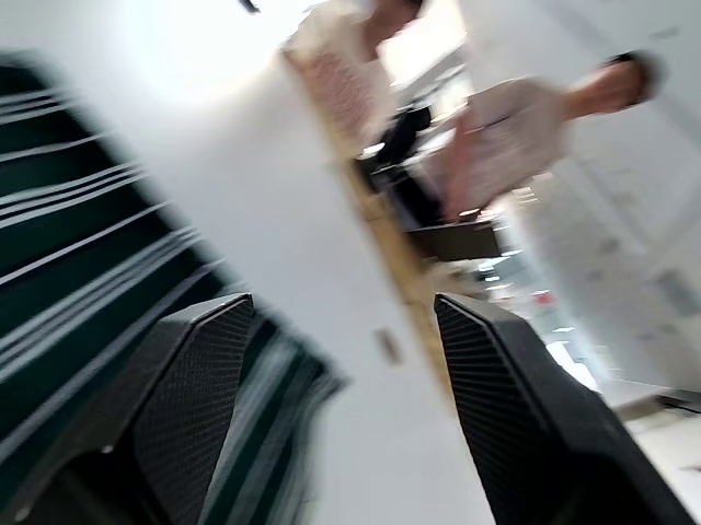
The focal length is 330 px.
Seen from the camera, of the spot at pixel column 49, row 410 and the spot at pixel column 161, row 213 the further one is the spot at pixel column 161, row 213.
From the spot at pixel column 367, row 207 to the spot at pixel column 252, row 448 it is 0.583 meters.
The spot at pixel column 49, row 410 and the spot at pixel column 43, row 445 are 0.011 meters apart.
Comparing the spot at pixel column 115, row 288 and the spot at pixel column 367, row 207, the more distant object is the spot at pixel column 367, row 207.
